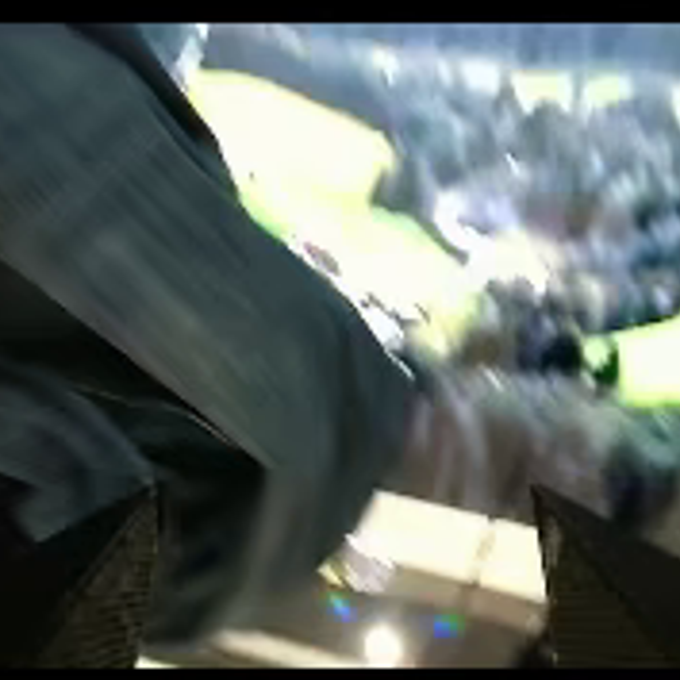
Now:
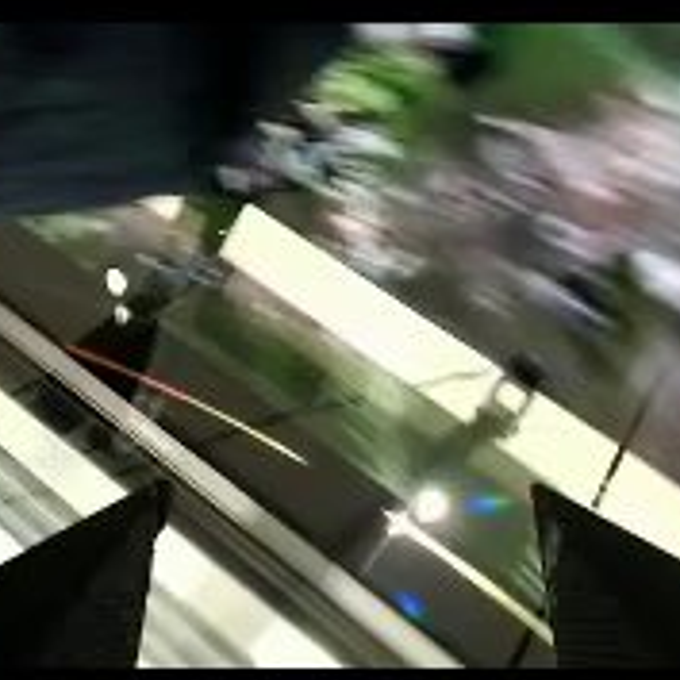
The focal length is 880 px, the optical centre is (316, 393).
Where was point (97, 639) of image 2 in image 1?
on the gripper
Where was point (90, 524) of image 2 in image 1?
on the gripper
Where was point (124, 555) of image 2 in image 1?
on the gripper
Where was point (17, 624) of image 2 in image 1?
on the gripper
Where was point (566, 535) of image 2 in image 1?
on the gripper
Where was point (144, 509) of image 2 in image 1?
on the gripper
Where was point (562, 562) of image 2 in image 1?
on the gripper
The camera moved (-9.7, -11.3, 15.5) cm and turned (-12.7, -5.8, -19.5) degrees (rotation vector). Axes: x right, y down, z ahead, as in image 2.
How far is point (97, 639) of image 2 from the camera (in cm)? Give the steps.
Match in image 1: it moves with the camera, so can't triangulate
Depth: about 13.3 cm
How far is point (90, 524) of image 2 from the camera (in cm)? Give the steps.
Match in image 1: it moves with the camera, so can't triangulate
Depth: about 14.3 cm
